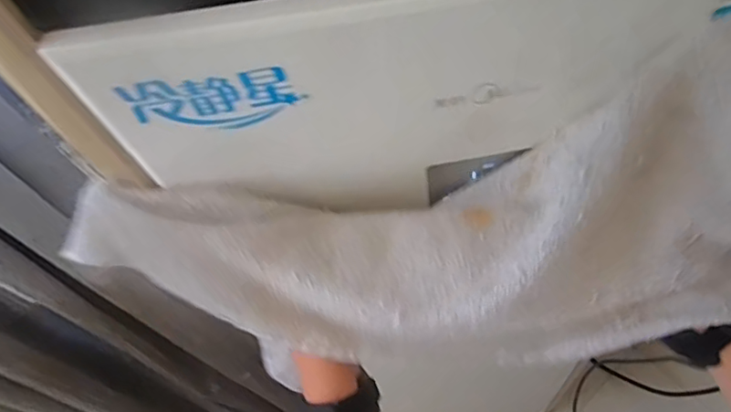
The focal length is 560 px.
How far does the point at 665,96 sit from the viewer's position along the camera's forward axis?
30.8 cm

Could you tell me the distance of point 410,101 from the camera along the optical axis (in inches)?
13.04

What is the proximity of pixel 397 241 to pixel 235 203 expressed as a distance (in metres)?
0.11

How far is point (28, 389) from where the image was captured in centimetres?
81.9

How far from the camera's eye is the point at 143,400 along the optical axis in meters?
1.05

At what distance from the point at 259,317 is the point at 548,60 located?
0.25m

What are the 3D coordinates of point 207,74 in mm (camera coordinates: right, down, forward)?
(-79, -67, 305)

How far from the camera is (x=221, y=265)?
1.233 ft

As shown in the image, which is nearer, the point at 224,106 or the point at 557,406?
the point at 224,106

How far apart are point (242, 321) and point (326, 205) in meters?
0.10

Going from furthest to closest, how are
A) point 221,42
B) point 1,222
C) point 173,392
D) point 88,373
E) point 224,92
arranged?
1. point 173,392
2. point 88,373
3. point 1,222
4. point 224,92
5. point 221,42

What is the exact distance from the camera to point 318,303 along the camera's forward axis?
375mm

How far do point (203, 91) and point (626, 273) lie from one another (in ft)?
0.90

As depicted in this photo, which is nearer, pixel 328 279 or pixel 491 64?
pixel 491 64

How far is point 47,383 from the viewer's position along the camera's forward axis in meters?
0.83

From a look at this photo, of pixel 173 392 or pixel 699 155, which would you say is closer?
pixel 699 155

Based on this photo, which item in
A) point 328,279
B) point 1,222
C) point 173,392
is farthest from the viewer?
point 173,392

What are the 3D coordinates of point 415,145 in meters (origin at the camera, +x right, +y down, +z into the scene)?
(0.034, -0.040, 0.371)

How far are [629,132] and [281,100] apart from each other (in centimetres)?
19.9

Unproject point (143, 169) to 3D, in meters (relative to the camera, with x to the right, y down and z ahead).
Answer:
(-0.136, -0.022, 0.373)

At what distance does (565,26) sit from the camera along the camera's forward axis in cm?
29.2

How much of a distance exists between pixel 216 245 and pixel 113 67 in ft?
0.41

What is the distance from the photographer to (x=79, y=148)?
0.37 metres
